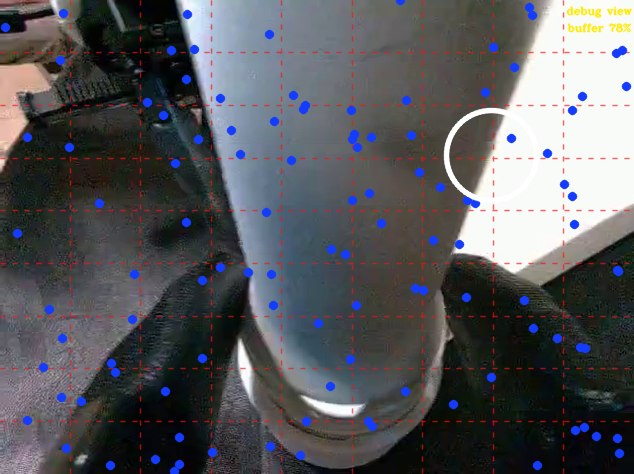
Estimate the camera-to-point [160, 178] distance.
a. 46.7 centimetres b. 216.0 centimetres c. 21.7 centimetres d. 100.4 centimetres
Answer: c
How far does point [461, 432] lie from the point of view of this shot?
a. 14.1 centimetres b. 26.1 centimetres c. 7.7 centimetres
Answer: a
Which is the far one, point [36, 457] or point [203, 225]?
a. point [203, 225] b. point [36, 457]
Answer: a
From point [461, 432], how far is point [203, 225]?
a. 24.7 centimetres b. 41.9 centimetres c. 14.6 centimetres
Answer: c
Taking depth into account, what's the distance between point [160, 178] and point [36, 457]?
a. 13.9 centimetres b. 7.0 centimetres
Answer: a
